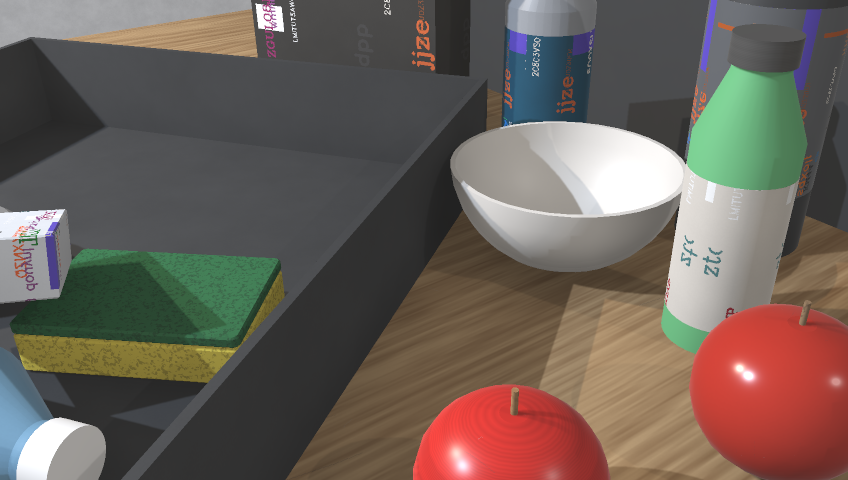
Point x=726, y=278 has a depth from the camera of 37.6 cm.
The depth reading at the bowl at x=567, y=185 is 53.3 cm.
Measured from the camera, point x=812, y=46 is 41.6 cm away.
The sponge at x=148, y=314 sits 38.3 cm from the camera.
